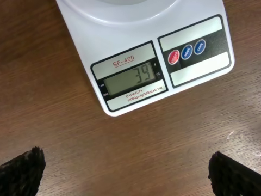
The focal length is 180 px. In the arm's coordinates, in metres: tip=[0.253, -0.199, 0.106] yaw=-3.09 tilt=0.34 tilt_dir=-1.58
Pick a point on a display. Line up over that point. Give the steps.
Display: at (130, 82)
Going straight down, the gripper lands at: (127, 115)
Offset right in the picture: about 0.002 m
Offset up in the picture: about 0.040 m
Picture right, in the arm's axes = (cos(yaw), sin(yaw)) = (cos(-3.09), sin(-3.09)) = (-0.999, -0.052)
Picture up, in the arm's axes = (-sin(yaw), cos(yaw)) = (0.052, -0.999)
Move = offset right * picture right + offset up * picture up = 0.002 * (-0.999, -0.052) + 0.040 * (0.052, -0.999) = (0.000, -0.040) m
Goal = tip + move = (0.253, -0.199) + (0.000, -0.040) = (0.253, -0.239) m
Length of the move = sqrt(0.000^2 + (-0.040)^2) = 0.040 m
Lined up before the move (within 0.02 m)? 0.040 >= 0.02, so no
